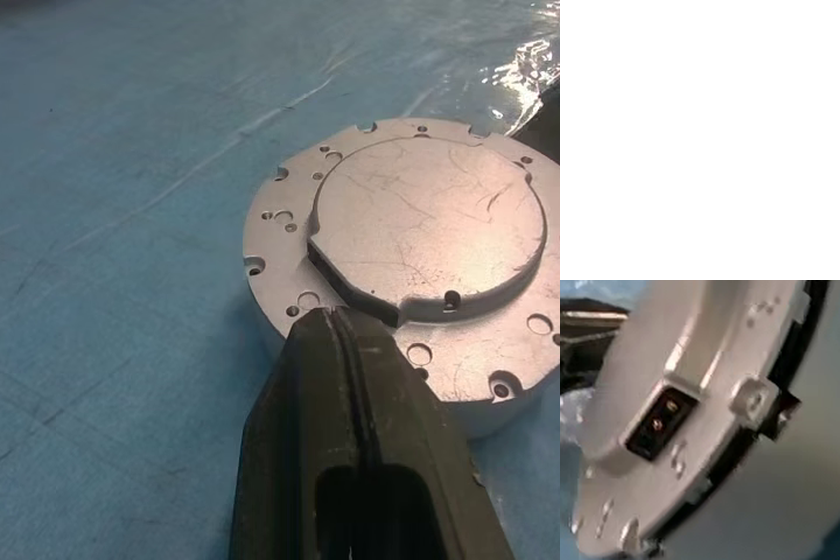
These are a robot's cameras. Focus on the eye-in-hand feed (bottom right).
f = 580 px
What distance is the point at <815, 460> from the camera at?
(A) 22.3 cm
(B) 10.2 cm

B

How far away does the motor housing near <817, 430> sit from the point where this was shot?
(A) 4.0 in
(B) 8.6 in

A

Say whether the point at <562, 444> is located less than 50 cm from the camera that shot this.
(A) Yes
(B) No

A

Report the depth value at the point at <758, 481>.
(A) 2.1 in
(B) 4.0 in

B

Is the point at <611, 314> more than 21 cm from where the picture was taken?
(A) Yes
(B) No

B

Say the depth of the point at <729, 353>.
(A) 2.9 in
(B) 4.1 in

B

